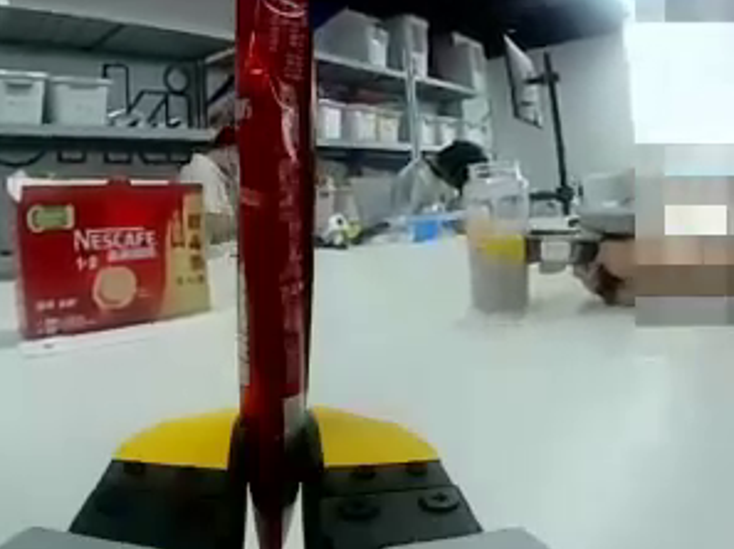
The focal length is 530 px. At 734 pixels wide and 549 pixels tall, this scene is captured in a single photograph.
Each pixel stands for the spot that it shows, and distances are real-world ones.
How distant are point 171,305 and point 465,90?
448.5 cm

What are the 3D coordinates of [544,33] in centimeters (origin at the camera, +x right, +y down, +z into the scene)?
(208.7, -256.5, 514.2)

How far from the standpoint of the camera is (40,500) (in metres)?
0.202

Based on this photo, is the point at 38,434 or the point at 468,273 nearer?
the point at 38,434

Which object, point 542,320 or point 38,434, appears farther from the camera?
point 542,320

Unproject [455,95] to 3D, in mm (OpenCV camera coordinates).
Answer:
(867, -1639, 4633)

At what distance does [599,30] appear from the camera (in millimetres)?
4901

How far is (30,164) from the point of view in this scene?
2265 millimetres

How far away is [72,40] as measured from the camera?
2200 millimetres

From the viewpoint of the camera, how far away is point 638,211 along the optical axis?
508 mm

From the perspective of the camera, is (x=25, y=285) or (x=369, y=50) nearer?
(x=25, y=285)

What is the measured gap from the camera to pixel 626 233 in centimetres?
52.0

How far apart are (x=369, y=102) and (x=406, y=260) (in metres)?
3.303

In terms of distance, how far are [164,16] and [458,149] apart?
2007 mm

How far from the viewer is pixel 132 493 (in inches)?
2.96

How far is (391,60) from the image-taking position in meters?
3.864

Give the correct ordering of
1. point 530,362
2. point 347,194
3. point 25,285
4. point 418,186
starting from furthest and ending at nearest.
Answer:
1. point 347,194
2. point 418,186
3. point 25,285
4. point 530,362

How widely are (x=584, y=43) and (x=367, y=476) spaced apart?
6.014 m

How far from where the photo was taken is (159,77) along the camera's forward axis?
110.87 inches

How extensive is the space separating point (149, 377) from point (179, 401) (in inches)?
2.75

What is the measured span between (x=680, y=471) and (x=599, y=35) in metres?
5.917

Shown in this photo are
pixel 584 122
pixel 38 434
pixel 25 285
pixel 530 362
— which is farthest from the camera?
pixel 584 122

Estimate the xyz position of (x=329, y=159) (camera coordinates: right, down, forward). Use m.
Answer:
(-0.282, -0.879, 3.920)
